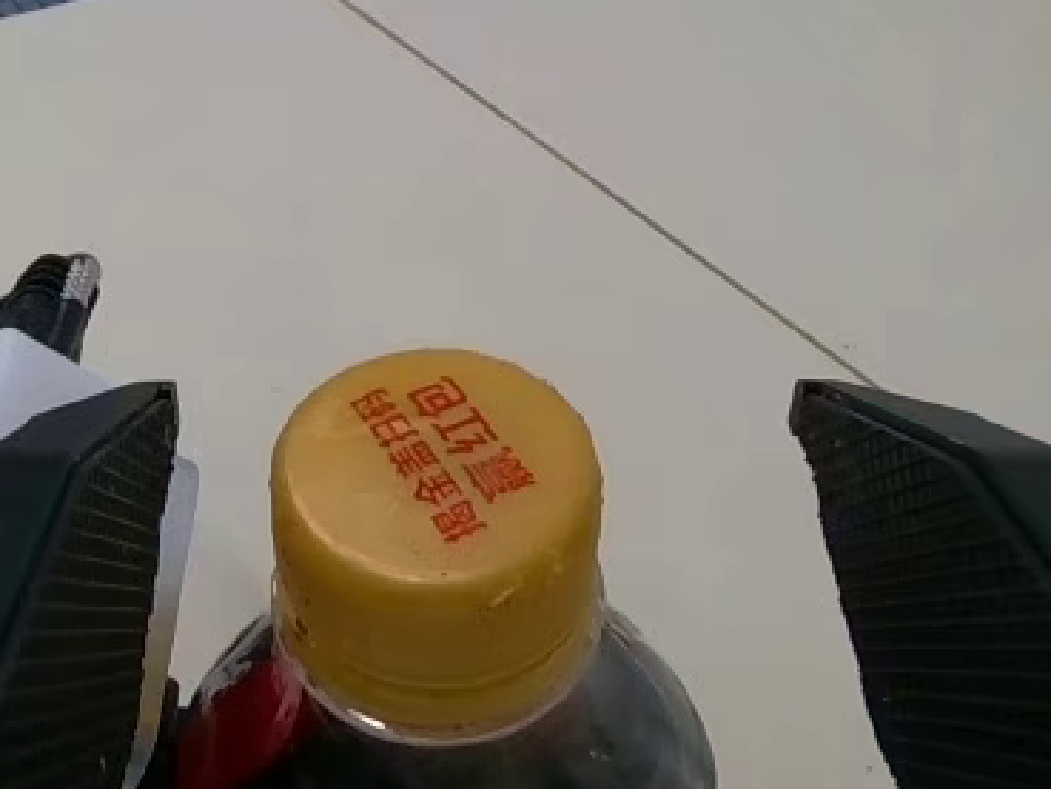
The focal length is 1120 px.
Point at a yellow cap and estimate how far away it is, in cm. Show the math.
Position in the image: (437, 474)
Opposite edges: (435, 351), (435, 730)
Size in pixels = 730 - 351 = 379 px
True size ≈ 3.2 cm
Depth = focal length · true size / size in pixels = 1120 · 3.2 / 379 = 9.5 cm
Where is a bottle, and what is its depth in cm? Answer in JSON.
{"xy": [445, 767], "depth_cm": 10.0}
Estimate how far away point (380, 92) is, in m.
0.471
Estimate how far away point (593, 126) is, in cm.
44.1
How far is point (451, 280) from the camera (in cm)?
36.5
